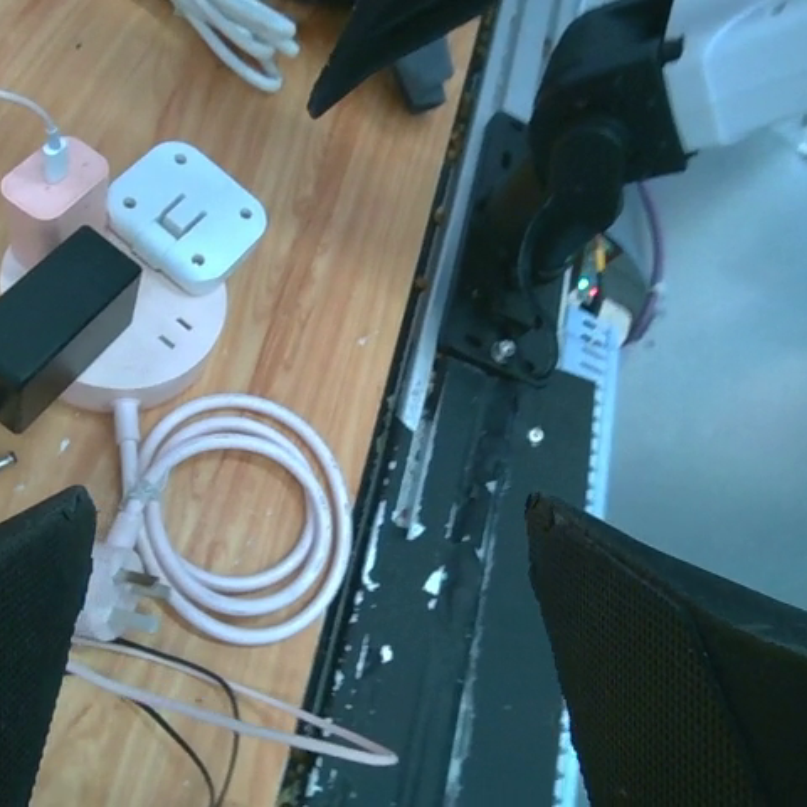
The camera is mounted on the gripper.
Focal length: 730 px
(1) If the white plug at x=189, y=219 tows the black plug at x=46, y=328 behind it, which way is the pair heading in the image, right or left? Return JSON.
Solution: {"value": "right"}
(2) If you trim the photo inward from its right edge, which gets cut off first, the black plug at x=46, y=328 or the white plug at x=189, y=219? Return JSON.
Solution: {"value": "the white plug"}
